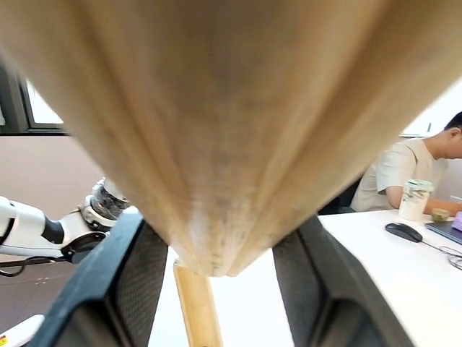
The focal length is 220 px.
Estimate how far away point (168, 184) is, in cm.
5.3
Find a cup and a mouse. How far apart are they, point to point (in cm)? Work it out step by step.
Cup: pixel (412, 199), depth ~ 77.4 cm
Mouse: pixel (405, 230), depth ~ 67.5 cm
Gap in the image plane ~ 14.0 cm
Depth gap = 77.4 - 67.5 = 9.9 cm
Distance = sqrt(gap in the image plane**2 + depth gap**2) = sqrt(14.0**2 + 9.9**2) = 17.1 cm
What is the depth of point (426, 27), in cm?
3.2
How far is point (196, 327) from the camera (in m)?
0.132
